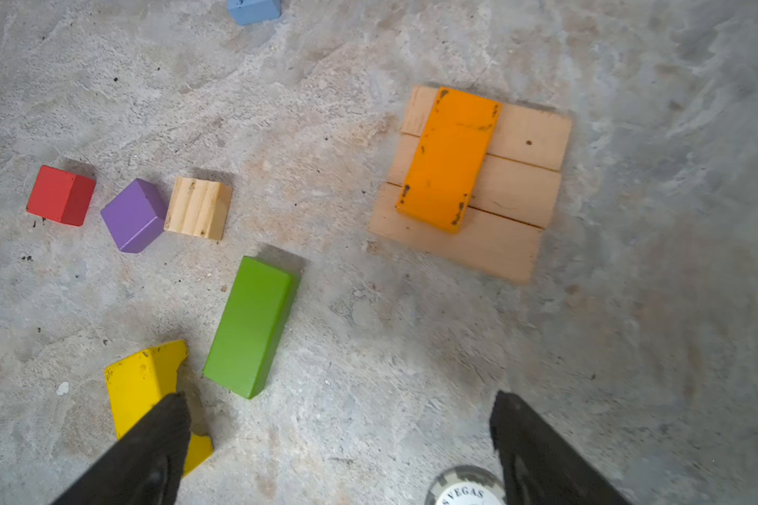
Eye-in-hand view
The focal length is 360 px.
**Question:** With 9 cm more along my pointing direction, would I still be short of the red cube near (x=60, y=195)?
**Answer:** yes

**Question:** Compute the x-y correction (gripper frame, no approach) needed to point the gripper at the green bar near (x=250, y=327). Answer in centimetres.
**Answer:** left 4.1 cm, down 4.4 cm

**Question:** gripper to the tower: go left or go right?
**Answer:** right

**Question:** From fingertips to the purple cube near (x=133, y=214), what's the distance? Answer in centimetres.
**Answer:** 17.0 cm

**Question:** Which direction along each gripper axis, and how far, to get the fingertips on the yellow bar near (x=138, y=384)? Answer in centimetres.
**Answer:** left 9.5 cm, down 6.3 cm, forward 6.0 cm

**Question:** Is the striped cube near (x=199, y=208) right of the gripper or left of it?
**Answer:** left

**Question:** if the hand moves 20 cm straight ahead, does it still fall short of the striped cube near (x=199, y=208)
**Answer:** no

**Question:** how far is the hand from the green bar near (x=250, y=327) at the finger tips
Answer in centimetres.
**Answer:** 9.7 cm

